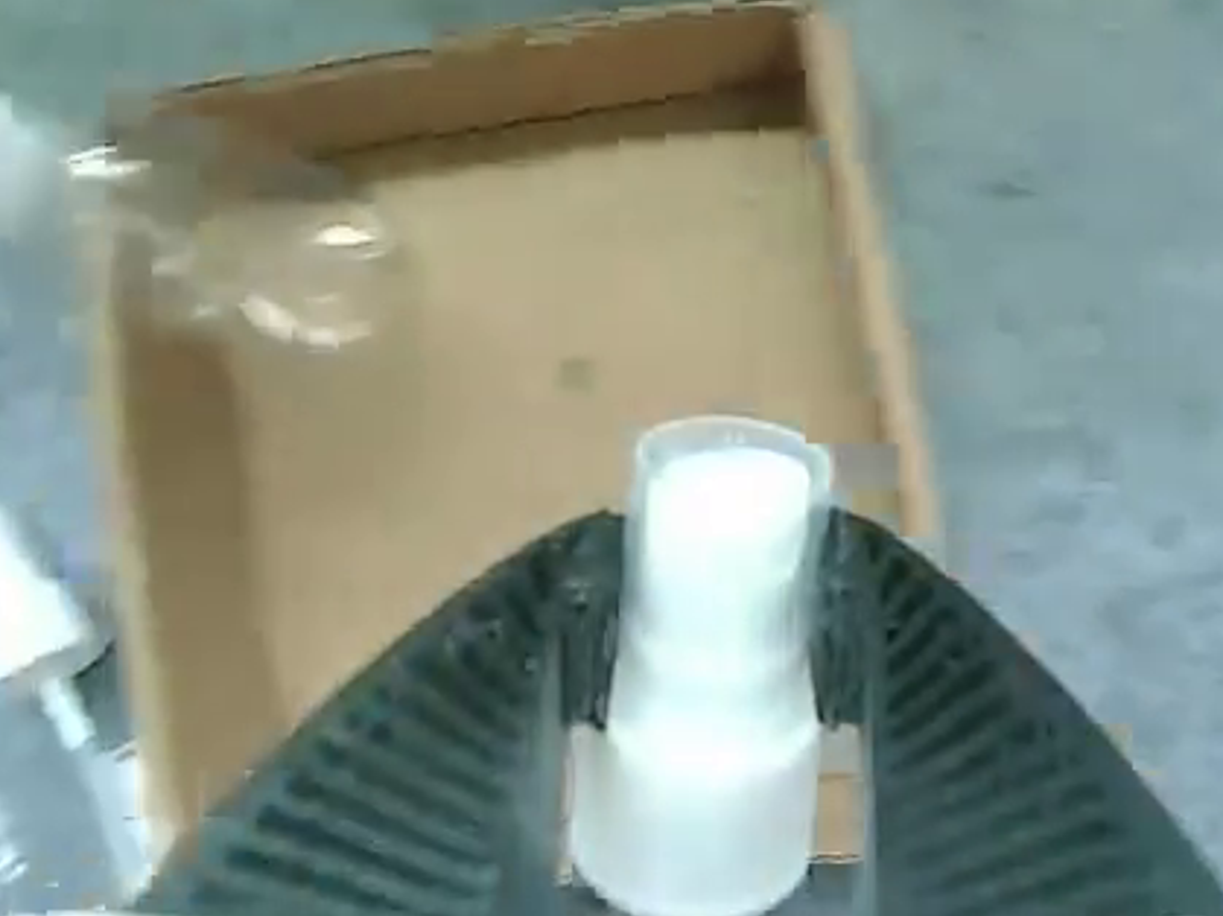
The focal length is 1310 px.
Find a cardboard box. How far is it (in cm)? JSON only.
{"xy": [626, 199], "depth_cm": 28.3}
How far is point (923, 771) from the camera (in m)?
0.09
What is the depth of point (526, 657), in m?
0.10
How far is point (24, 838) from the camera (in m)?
0.29
